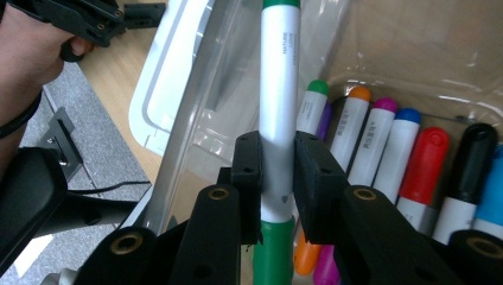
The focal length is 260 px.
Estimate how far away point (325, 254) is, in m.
0.167
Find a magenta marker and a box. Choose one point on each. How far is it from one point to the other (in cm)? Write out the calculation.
Magenta marker: at (381, 115), depth ≈ 16.8 cm
Box: at (416, 50), depth ≈ 18.1 cm
Gap across the image ≈ 5.8 cm
Depth gap = 18.1 - 16.8 = 1.3 cm
Total distance = √(gap across the image² + depth gap²) = √(5.8² + 1.3²) = 5.9 cm
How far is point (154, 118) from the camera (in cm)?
25.6
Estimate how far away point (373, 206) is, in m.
0.066
